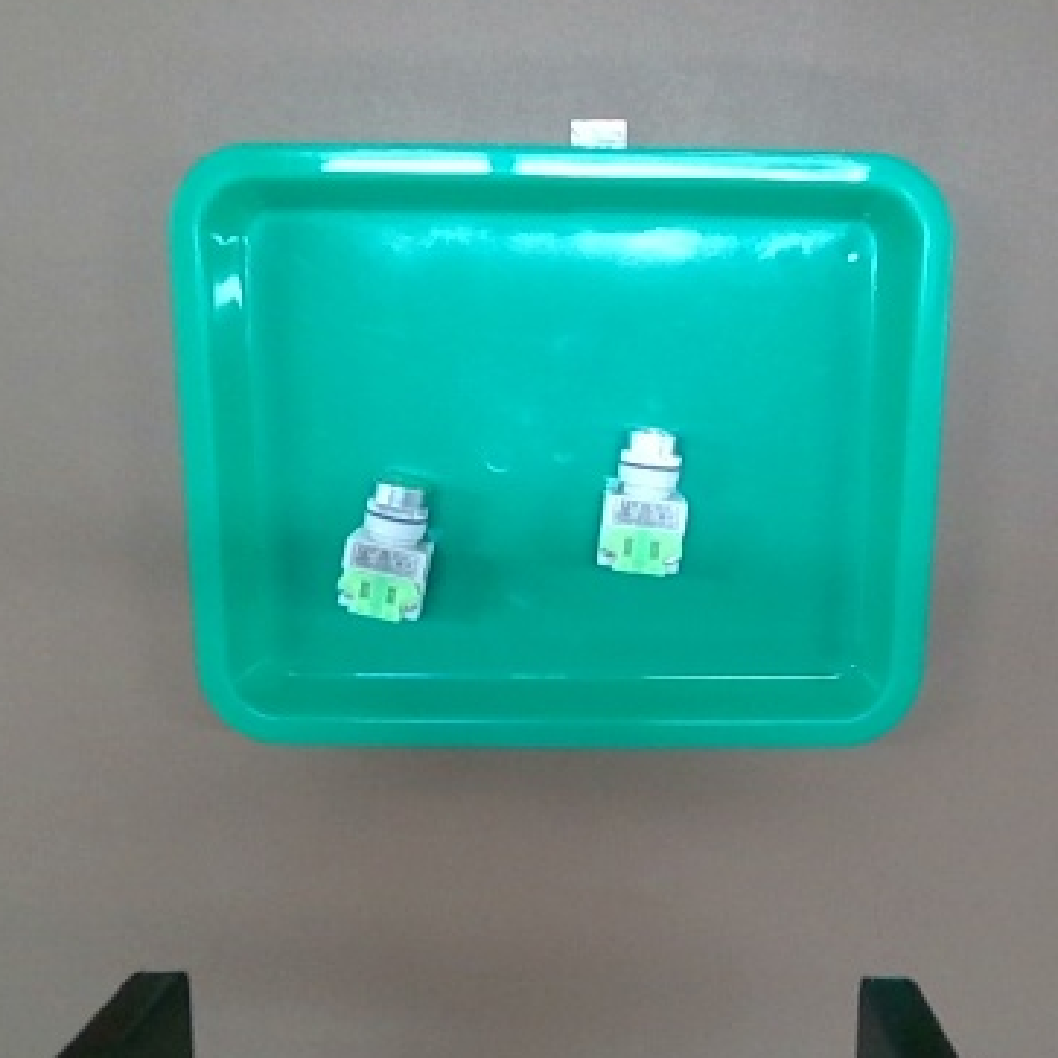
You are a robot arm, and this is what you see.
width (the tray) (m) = 0.330
